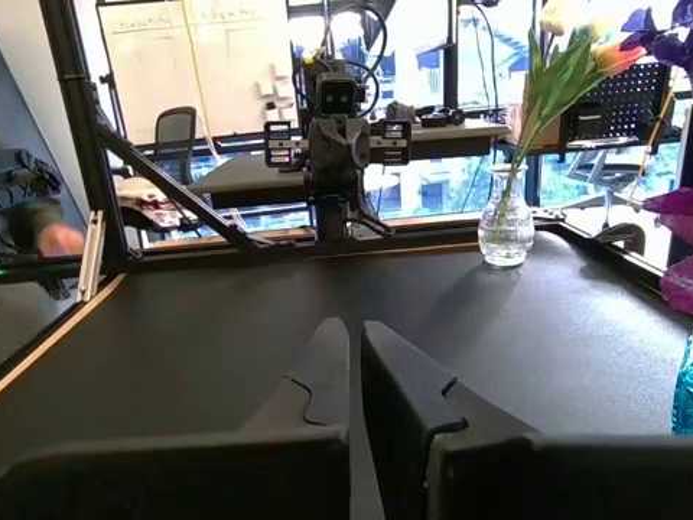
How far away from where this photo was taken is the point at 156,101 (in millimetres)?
3099

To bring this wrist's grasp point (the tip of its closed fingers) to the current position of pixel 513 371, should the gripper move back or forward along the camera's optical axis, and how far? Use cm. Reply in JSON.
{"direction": "forward", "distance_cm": 31.9}

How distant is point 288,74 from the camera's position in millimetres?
3149

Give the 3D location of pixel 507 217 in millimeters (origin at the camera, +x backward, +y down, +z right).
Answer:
(-653, -58, 219)

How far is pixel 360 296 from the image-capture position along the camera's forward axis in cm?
60.4

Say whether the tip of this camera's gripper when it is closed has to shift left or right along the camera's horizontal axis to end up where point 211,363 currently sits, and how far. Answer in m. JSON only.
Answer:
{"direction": "left", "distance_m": 0.143}

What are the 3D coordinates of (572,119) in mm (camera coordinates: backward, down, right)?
(-2231, -656, 1049)

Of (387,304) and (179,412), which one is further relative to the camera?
(387,304)

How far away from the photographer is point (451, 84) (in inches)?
59.35

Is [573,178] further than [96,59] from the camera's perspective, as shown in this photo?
Yes

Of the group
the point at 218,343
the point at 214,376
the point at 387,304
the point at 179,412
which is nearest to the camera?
the point at 179,412

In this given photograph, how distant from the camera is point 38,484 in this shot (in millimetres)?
34

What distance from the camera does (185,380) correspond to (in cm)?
44.5

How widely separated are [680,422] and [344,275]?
0.457 meters

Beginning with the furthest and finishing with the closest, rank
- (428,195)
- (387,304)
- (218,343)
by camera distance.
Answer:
(428,195), (387,304), (218,343)

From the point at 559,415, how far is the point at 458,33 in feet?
4.233

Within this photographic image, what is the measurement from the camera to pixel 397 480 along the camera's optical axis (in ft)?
0.243

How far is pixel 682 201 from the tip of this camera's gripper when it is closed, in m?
0.169

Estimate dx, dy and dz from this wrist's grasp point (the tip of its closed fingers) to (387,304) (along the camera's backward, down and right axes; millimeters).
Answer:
(-470, 35, 44)

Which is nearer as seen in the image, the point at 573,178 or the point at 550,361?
the point at 550,361

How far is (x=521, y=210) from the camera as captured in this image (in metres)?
0.655

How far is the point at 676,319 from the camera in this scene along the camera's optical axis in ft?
1.639

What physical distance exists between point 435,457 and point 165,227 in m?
2.637

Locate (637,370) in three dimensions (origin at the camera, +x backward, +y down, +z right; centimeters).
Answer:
(-42.2, 9.7, 25.5)

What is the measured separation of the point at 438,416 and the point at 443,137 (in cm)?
111.5

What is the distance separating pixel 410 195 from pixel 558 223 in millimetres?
2715

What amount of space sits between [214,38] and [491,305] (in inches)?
120.93
